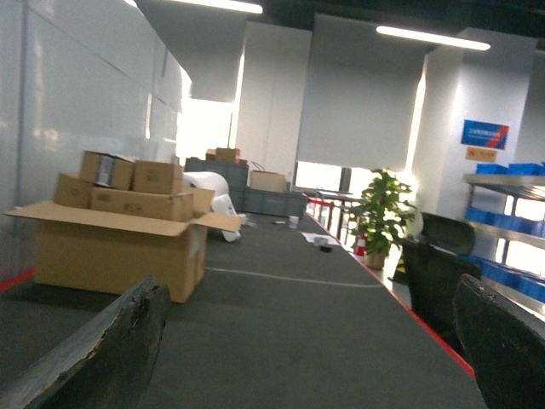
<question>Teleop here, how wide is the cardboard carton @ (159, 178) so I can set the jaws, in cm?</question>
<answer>9.6</answer>
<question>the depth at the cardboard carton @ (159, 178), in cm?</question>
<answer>107.7</answer>
